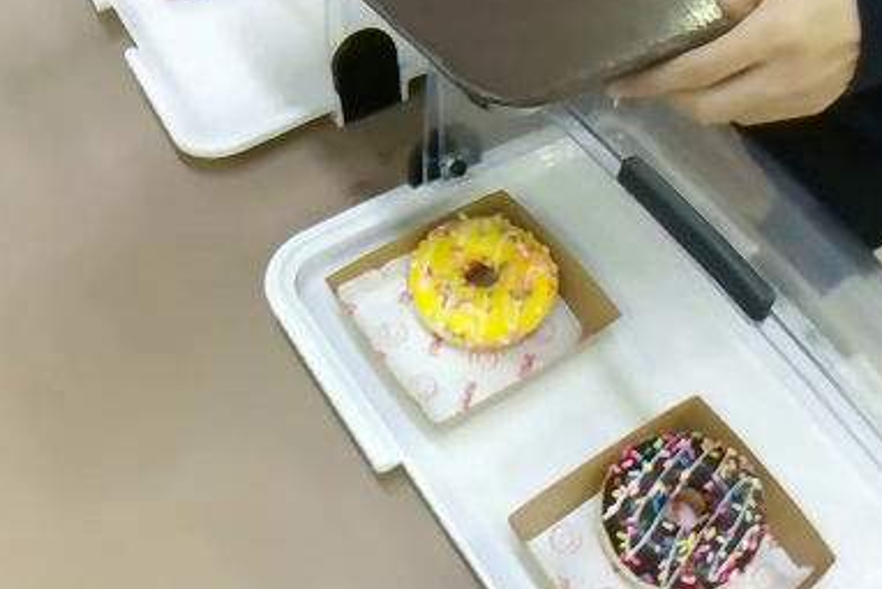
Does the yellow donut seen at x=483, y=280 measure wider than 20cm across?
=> no
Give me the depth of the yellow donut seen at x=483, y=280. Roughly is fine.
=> 52cm
